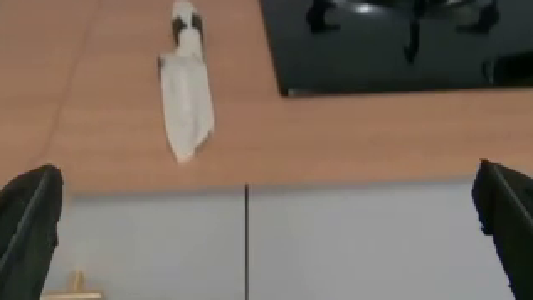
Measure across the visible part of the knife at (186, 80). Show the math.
Real size ≈ 4.4 cm
Edges: (159, 84), (209, 78)
Size in the image = √((209 - 159)² + (84 - 78)²) = 50 px
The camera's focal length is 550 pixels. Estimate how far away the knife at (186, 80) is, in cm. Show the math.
Depth = focal length × real size / size in the image = 550 × 4.4 / 50 = 48.4 cm
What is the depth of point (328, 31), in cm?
56.8
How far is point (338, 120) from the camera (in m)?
0.46
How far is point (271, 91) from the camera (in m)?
0.49
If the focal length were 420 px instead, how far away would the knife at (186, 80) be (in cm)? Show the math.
Depth = focal length × real size / size in the image = 420 × 4.4 / 50 = 37.0 cm
